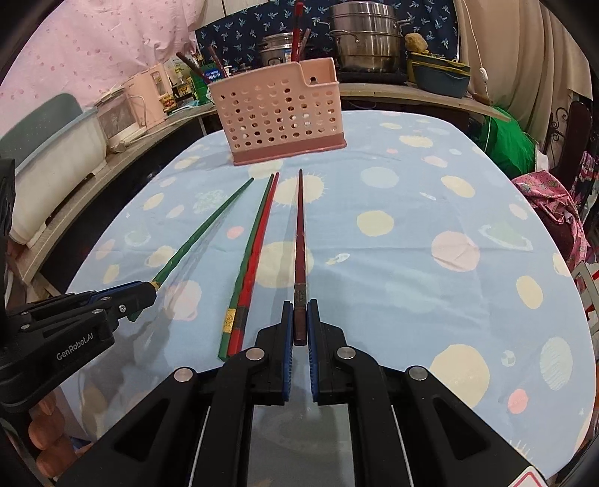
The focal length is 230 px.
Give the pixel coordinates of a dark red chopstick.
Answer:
[300,232]

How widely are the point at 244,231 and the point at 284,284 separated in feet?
0.275

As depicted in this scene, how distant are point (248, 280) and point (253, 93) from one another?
25.7cm

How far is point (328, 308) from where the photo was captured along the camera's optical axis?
0.160 metres

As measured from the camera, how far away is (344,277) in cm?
17.5

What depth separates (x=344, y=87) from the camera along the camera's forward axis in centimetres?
62.1

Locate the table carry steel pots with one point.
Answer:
(365, 38)

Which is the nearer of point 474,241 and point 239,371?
point 239,371

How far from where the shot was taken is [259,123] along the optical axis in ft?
0.987

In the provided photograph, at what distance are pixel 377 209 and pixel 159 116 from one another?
0.900 m

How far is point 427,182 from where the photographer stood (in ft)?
0.791

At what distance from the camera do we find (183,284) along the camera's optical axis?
7.74 inches

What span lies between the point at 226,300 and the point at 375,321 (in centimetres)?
11.5

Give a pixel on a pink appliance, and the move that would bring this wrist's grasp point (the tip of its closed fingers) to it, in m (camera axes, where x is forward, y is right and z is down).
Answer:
(157, 94), offset (0.478, -0.552, -0.642)

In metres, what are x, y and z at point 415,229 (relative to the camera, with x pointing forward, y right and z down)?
(0.195, 0.105, -0.021)

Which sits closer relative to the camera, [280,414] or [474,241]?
[280,414]

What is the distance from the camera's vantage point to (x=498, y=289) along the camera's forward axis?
0.446 ft

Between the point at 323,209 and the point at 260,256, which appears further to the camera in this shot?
the point at 323,209

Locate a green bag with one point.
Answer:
(505,142)

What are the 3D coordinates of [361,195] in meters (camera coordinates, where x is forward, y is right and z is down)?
(0.239, 0.065, -0.061)

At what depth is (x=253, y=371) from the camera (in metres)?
0.067
